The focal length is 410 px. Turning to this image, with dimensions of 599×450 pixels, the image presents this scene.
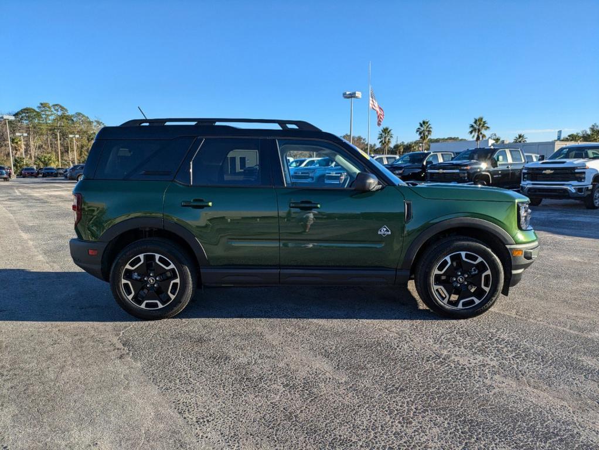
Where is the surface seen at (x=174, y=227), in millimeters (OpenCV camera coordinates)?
(-1183, 19, 3861)

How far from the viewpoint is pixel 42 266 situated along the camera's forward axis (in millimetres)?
6012

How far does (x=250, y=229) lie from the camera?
385 cm

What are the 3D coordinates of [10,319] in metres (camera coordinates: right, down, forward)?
(-2.85, 0.93, 4.01)

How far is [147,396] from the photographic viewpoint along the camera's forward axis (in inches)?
106

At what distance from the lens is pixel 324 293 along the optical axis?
15.8ft

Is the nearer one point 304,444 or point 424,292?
point 304,444

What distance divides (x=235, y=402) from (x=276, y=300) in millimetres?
1935

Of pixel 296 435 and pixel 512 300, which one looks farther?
pixel 512 300

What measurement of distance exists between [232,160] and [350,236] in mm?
1365

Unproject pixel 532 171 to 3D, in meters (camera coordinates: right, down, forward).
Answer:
(7.52, -1.71, 13.12)

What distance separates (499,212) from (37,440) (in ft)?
13.1

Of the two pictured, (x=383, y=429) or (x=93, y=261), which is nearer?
(x=383, y=429)

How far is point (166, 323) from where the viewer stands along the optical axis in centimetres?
392

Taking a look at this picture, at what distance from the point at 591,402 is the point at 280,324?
242cm

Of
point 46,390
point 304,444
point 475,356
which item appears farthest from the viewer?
point 475,356

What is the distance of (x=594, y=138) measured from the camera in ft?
196

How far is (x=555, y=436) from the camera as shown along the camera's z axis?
2289 mm

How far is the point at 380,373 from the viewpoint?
9.77ft

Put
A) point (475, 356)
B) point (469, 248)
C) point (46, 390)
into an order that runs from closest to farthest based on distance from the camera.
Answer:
point (46, 390) < point (475, 356) < point (469, 248)

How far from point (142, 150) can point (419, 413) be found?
10.8 ft

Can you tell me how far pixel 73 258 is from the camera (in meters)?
4.07

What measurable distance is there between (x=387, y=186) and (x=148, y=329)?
2630 millimetres
